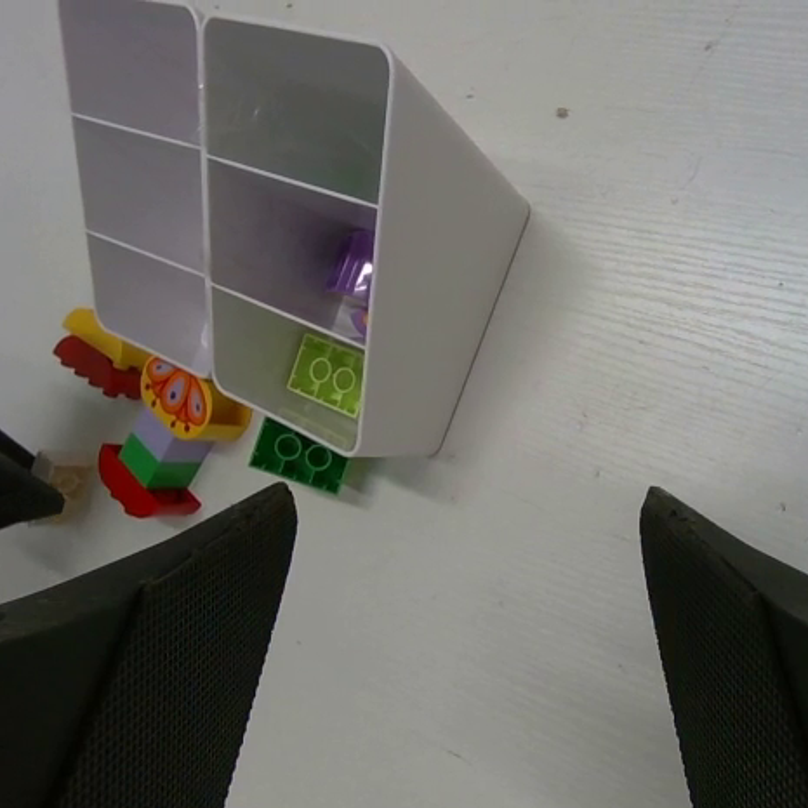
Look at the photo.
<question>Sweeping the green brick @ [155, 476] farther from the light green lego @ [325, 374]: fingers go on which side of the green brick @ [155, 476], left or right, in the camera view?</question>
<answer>right</answer>
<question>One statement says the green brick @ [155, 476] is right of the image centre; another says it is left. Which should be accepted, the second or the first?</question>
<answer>the second</answer>
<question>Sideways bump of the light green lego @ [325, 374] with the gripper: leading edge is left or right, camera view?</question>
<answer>left</answer>
